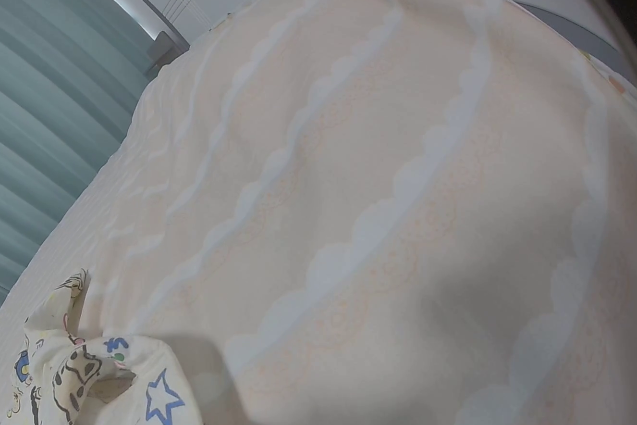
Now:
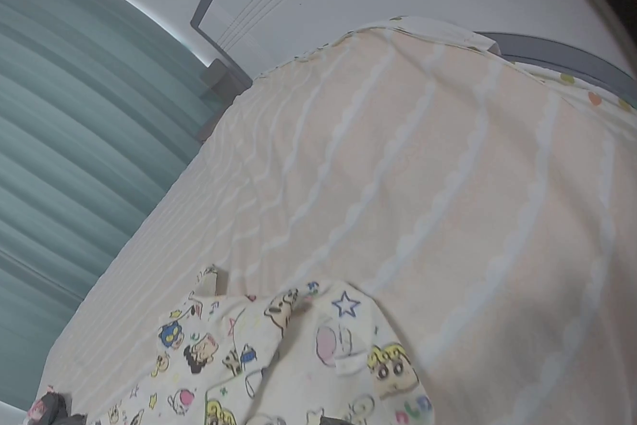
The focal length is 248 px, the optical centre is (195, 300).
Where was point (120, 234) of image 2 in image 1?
[51, 222]
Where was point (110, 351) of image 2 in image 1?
[4, 366]
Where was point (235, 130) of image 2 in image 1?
[150, 101]
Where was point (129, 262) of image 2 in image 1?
[45, 256]
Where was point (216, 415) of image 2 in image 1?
out of view
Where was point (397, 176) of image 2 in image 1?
[330, 129]
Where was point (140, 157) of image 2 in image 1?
[74, 139]
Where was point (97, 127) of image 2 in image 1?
[30, 105]
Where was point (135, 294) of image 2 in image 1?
[34, 298]
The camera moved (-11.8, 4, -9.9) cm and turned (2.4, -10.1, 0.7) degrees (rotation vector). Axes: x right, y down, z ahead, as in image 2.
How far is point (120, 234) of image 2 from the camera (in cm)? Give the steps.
Same point in image 1: (51, 222)
Lens distortion: too large to triangulate
Estimated depth: about 155.1 cm
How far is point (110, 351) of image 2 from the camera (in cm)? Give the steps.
Same point in image 1: (4, 366)
Lens distortion: too large to triangulate
Estimated depth: about 62.0 cm
